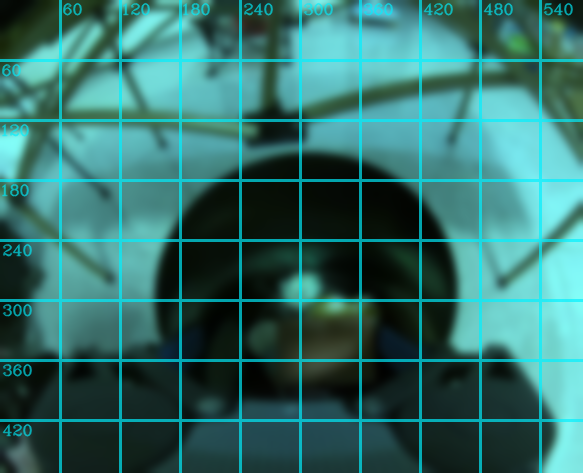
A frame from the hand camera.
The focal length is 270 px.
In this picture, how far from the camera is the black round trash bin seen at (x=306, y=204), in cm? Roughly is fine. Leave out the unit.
28
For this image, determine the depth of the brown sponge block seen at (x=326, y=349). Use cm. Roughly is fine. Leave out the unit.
26
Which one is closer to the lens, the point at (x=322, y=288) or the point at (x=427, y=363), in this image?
point at (x=427, y=363)
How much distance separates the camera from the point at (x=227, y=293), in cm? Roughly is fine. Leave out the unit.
31
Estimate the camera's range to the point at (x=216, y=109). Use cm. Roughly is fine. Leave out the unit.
75
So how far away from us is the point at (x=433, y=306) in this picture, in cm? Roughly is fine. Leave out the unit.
20
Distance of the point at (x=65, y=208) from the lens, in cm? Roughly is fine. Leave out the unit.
64
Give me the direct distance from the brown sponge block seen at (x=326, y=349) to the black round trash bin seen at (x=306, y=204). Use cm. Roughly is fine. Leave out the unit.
15
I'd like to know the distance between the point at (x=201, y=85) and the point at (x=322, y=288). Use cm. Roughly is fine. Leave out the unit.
94
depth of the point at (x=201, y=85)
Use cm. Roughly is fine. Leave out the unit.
85
